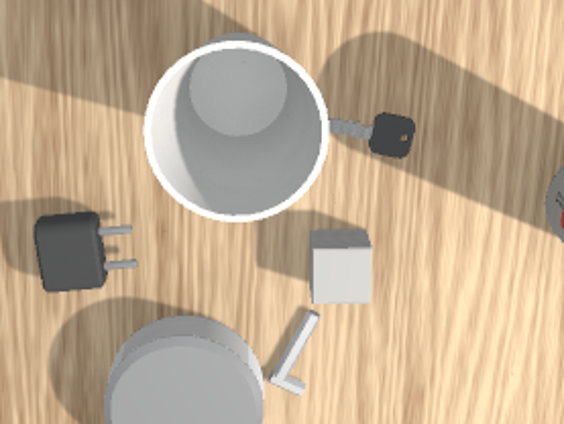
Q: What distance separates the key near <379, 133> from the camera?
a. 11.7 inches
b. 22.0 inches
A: b
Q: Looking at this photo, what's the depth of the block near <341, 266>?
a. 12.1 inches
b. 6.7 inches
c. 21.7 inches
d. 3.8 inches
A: c
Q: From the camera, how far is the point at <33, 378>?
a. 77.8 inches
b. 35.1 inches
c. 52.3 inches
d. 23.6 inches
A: d
